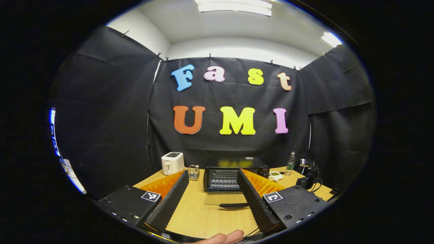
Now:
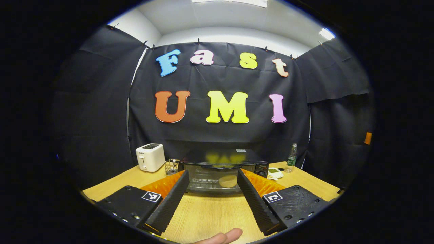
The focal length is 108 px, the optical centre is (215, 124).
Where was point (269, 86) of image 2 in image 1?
[273, 101]
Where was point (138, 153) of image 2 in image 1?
[163, 161]
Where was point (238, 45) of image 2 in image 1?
[246, 60]
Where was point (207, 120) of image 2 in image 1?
[220, 132]
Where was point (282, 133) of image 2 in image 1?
[285, 142]
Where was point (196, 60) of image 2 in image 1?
[209, 76]
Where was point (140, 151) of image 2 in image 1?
[166, 159]
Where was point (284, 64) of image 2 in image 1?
[288, 78]
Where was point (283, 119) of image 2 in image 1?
[285, 130]
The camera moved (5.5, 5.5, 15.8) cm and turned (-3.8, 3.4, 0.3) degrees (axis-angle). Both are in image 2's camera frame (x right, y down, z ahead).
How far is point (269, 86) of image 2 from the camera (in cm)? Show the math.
Same point in image 1: (273, 101)
Lens distortion: too large to triangulate
Depth ≈ 88.6 cm
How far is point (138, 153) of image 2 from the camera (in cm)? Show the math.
Same point in image 1: (163, 161)
Lens distortion: too large to triangulate
Depth ≈ 49.3 cm
